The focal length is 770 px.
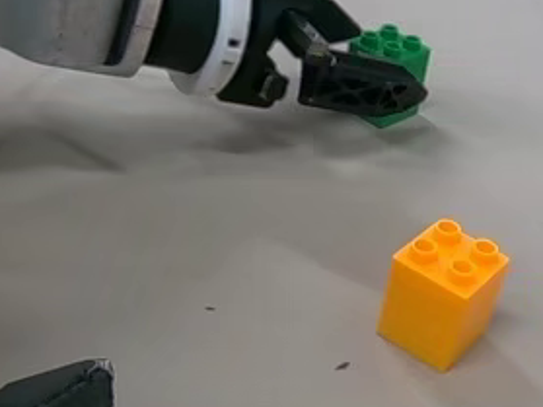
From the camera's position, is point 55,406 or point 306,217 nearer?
point 55,406

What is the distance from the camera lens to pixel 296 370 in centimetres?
25.7

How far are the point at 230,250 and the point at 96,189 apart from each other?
0.068 metres

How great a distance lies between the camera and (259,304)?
28.2 centimetres

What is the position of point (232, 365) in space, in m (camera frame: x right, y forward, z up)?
(-0.013, 0.257, -0.055)

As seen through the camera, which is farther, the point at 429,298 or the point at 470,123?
the point at 470,123

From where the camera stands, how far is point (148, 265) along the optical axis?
0.968 ft

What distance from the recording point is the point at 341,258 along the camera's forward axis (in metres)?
0.310

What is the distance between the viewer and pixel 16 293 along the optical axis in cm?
27.7

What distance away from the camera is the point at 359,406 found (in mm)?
246

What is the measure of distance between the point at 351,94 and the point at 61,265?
16.0 cm

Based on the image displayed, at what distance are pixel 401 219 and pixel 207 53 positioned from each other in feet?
0.357

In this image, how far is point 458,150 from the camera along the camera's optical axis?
388 mm

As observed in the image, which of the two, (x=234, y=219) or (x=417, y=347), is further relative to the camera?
(x=234, y=219)

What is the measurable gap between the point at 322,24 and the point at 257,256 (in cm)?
12.2

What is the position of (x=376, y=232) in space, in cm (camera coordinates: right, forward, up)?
(4.5, 32.6, -1.3)

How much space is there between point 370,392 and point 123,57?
0.551 ft

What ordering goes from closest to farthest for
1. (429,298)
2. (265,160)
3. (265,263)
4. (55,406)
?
(55,406) → (429,298) → (265,263) → (265,160)

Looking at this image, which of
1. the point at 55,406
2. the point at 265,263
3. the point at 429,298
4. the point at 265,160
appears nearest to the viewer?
the point at 55,406

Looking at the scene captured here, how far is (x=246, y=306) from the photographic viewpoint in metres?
0.281

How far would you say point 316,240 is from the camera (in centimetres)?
31.7

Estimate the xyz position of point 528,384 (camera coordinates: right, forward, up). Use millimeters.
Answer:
(90, 260, -63)

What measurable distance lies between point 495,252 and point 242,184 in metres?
0.128
